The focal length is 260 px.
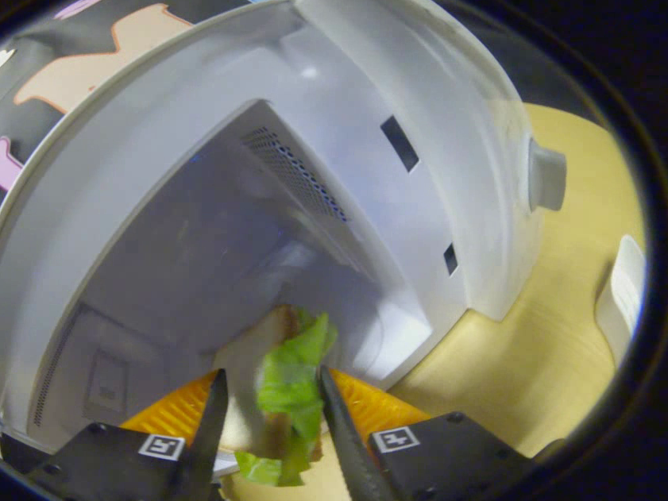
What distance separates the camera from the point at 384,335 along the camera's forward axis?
18.1 centimetres

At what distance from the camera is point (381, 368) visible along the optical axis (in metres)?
0.165

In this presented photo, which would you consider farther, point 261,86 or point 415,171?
point 415,171

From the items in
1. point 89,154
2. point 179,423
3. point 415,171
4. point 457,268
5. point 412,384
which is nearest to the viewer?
point 89,154

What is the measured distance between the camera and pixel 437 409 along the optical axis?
153 millimetres

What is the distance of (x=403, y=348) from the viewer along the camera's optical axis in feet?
0.551

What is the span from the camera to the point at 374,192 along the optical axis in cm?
9.5

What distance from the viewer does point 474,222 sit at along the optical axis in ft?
0.379

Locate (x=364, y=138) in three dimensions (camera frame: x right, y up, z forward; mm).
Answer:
(13, 43, 80)

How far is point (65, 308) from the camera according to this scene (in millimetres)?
44

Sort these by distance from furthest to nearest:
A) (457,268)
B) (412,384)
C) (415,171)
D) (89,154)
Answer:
(412,384) > (457,268) > (415,171) > (89,154)

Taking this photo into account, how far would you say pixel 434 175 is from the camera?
0.104 m

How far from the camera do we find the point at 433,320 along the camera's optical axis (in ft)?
0.555

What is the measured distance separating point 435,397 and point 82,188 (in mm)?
244

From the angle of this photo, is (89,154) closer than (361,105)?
Yes

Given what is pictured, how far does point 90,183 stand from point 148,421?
0.098 meters

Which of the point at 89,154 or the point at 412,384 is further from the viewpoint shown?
the point at 412,384

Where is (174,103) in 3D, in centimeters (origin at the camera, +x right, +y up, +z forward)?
(-3.4, 4.2, 4.2)

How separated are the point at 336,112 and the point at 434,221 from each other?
0.075 metres

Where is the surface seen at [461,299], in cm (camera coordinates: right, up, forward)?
(10.4, -4.0, 18.0)

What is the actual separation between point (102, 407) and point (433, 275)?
314 mm

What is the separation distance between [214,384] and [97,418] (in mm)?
174

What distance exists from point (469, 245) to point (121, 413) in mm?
340
